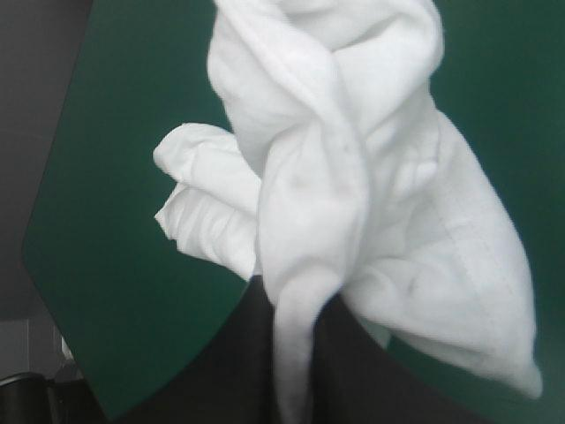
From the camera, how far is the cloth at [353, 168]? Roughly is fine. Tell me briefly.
Approximately 11 centimeters.
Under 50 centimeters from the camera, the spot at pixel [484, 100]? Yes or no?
yes
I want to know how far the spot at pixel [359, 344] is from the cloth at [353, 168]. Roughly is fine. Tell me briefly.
About 4 centimeters apart.
